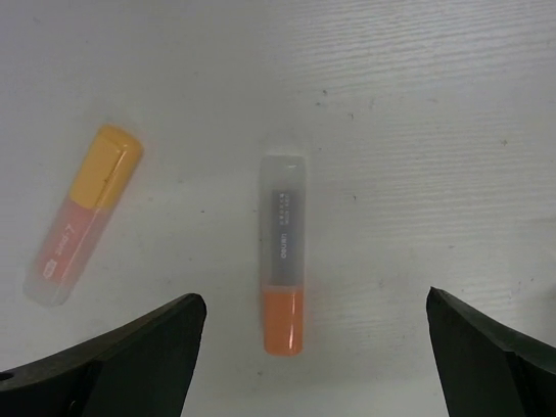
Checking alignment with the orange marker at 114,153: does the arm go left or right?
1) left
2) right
1

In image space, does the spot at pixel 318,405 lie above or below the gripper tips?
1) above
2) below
2

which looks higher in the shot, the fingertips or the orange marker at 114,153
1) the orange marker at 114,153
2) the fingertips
1

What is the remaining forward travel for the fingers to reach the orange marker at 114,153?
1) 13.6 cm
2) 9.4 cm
2

